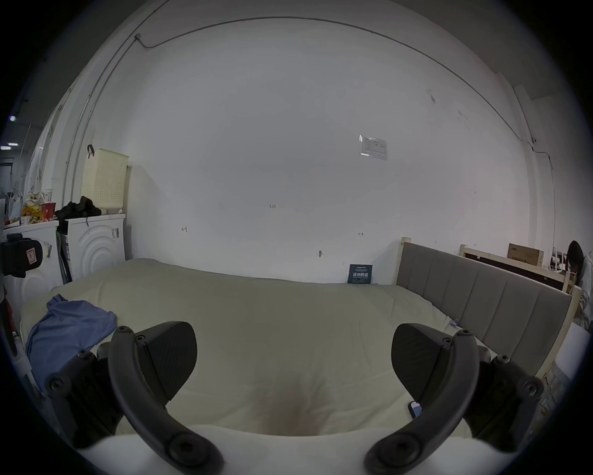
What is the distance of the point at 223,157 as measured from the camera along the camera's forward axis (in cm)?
106.3

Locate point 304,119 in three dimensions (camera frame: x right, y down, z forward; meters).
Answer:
(0.052, -0.830, 1.050)

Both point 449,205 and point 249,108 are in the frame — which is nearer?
point 249,108

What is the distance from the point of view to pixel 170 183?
3.493ft

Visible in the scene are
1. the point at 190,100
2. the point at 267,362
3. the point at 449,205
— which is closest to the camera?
the point at 267,362

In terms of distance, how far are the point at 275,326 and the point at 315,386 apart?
0.941 ft

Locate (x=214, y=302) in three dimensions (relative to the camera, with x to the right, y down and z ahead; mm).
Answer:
(-367, 287, 694)

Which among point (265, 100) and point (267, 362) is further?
point (265, 100)

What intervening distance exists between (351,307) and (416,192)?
1.019 m

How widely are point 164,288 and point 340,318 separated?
86.4 cm

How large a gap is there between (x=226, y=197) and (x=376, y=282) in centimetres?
122.2

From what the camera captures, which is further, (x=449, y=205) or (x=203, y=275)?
(x=449, y=205)

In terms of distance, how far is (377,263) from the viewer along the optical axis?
1.178 meters

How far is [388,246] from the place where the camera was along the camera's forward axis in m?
1.166

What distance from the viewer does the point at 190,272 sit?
1.002 meters

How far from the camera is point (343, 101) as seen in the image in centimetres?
103.6

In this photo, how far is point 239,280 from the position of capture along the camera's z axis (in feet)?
3.294

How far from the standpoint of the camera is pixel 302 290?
0.953 metres

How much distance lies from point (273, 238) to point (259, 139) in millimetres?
686

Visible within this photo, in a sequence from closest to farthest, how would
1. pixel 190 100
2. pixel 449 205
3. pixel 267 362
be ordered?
pixel 267 362 → pixel 190 100 → pixel 449 205

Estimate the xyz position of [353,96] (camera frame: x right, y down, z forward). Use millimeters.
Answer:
(446, -1105, 1030)

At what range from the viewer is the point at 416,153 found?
43.10 inches

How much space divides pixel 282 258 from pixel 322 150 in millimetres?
772
